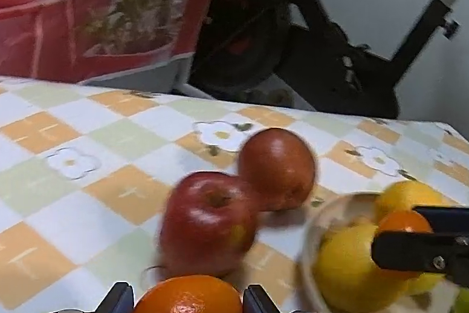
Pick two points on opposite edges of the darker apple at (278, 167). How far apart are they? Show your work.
True size ≈ 6.5 cm
Endpoints: (257, 133), (302, 206)
Apparent size = sqrt((302 - 257)^2 + (206 - 133)^2) = 86 px
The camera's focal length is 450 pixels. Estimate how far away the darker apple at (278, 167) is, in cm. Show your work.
Distance = focal length * true size / apparent size = 450 * 6.5 / 86 = 34.0 cm
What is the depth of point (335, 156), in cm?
45.1
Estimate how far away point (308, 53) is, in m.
1.279
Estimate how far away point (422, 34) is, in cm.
102.8
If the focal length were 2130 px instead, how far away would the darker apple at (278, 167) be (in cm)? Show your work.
Distance = focal length * true size / apparent size = 2130 * 6.5 / 86 = 161.0 cm
